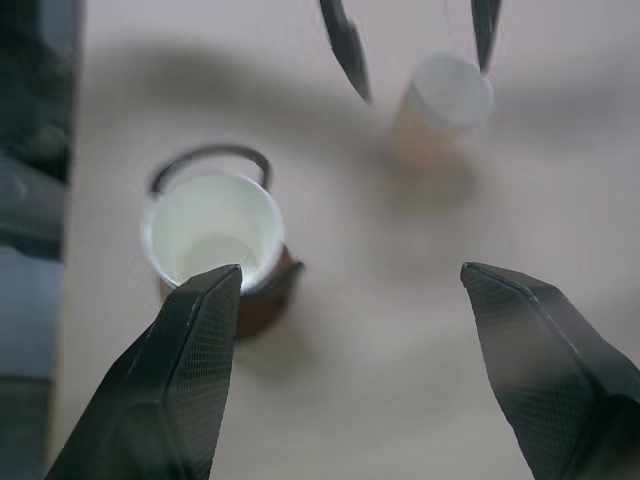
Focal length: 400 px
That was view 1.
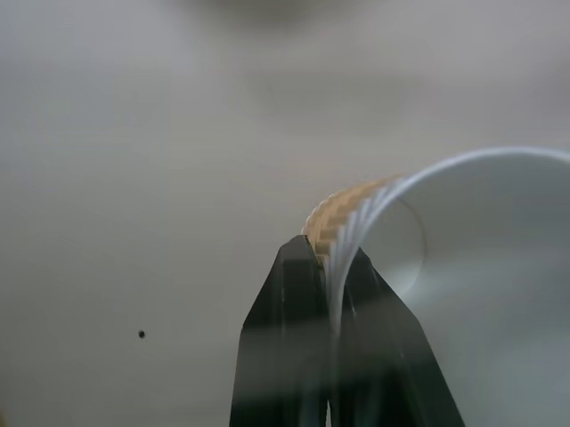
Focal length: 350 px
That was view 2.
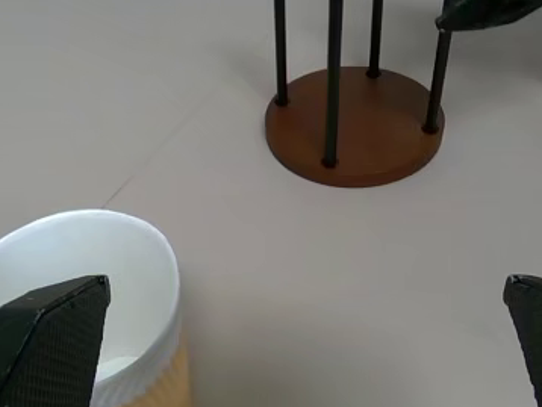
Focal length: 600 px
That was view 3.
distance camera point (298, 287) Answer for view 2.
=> 67 millimeters
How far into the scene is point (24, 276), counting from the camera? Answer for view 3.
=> 196 millimeters
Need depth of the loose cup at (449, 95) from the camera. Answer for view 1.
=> 328 millimeters
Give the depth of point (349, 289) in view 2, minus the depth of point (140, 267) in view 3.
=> -124 millimeters
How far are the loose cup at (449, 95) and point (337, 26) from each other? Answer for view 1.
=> 140 millimeters
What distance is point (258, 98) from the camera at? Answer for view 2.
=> 165 millimeters
